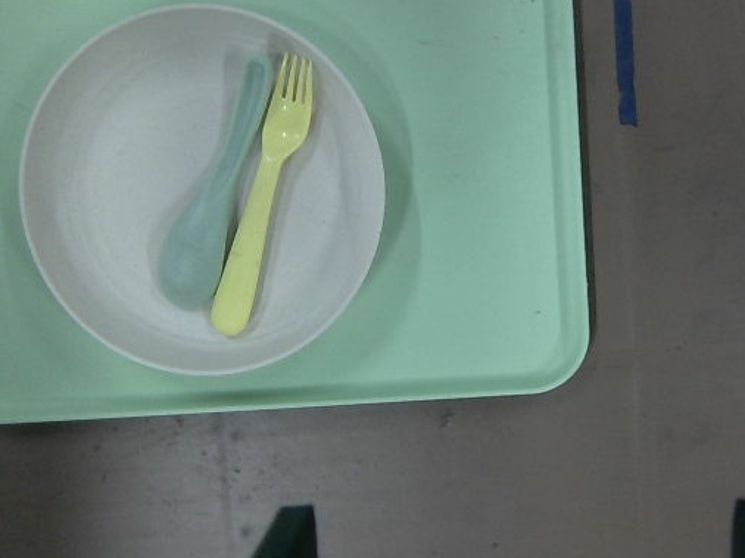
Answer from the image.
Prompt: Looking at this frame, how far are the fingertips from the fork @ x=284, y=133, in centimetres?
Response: 27.3 centimetres.

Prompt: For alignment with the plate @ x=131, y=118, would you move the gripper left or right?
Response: Left.

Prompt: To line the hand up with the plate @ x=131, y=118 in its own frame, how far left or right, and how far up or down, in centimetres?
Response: Left: 20.0 centimetres; up: 12.4 centimetres.

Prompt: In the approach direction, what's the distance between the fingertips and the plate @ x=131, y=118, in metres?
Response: 0.228 metres.

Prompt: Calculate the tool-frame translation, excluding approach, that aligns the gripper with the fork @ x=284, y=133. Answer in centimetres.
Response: Left: 11.3 centimetres; up: 11.5 centimetres.

